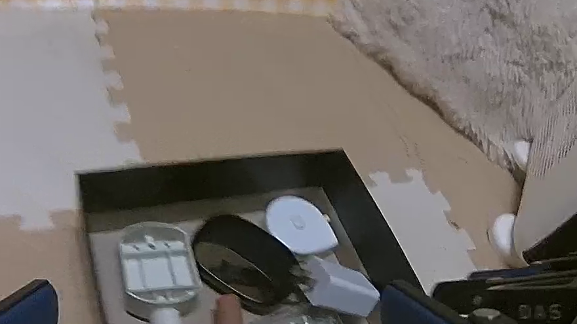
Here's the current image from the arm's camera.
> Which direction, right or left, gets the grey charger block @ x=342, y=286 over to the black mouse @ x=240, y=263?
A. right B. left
B
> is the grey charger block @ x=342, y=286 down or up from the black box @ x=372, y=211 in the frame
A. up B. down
B
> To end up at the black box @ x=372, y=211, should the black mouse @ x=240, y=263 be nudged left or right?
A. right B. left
A
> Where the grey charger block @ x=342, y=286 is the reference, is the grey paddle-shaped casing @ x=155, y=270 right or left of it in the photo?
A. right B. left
B
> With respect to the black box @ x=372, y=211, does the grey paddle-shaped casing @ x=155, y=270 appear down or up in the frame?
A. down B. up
A
